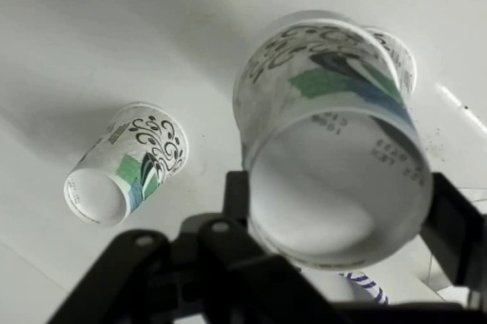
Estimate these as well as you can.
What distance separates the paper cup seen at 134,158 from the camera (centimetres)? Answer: 41.3 centimetres or so.
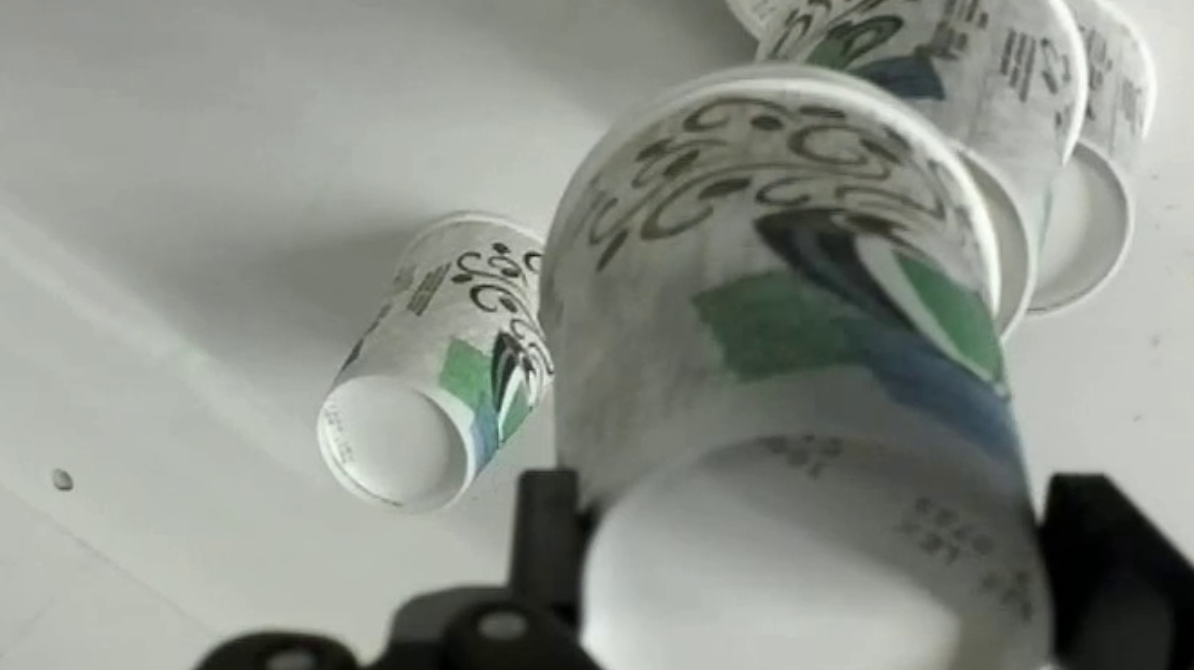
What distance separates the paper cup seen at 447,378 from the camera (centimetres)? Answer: 46.6 centimetres or so.
